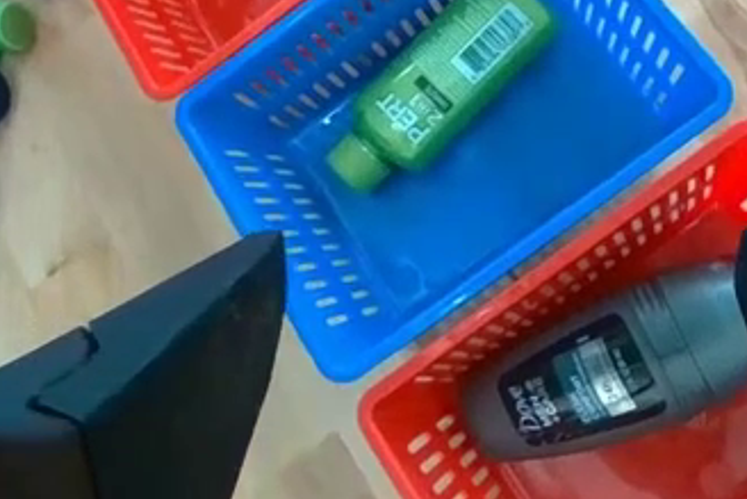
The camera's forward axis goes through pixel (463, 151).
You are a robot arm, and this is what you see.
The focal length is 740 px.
> The grey tube's position minus the fingertip position, in camera axes x right, y down, z forward, units of meters: what is it?
0.036, 0.053, 0.119
